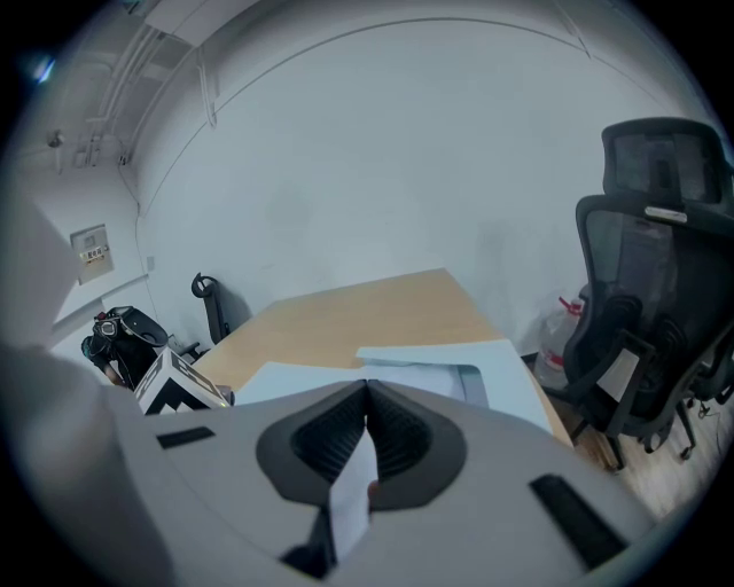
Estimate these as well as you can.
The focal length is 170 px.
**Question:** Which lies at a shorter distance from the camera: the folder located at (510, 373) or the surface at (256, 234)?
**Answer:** The folder located at (510, 373)

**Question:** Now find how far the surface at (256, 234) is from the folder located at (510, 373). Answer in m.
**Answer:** 1.147 metres

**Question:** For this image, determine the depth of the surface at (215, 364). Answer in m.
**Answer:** 0.477 metres

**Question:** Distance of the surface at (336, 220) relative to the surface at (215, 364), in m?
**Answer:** 0.775 metres

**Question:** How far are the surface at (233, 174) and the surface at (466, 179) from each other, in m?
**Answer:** 1.212 metres

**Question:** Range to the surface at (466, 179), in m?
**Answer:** 0.598 metres

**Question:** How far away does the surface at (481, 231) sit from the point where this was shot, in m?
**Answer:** 0.669 metres

